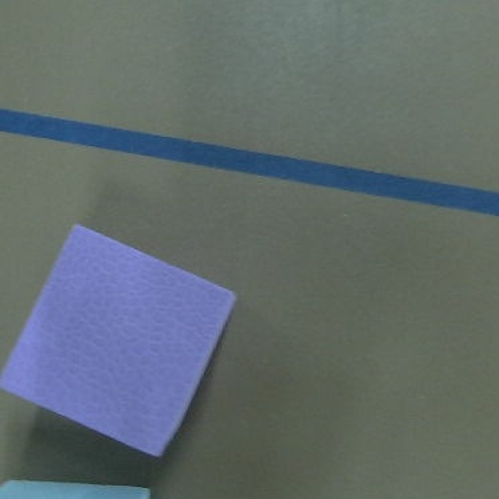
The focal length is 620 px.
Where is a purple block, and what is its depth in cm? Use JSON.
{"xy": [124, 326], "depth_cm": 21.8}
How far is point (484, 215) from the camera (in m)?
0.28
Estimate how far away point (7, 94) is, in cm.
28.8
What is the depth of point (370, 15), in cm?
29.1
